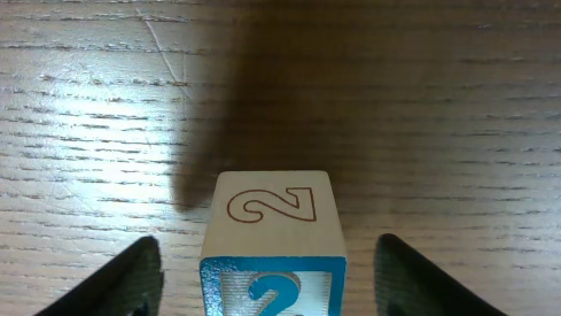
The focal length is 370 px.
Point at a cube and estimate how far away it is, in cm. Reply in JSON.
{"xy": [274, 256], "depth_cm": 7.2}
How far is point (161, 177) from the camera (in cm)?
10.1
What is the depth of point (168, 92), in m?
0.090
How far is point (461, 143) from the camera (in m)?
0.094
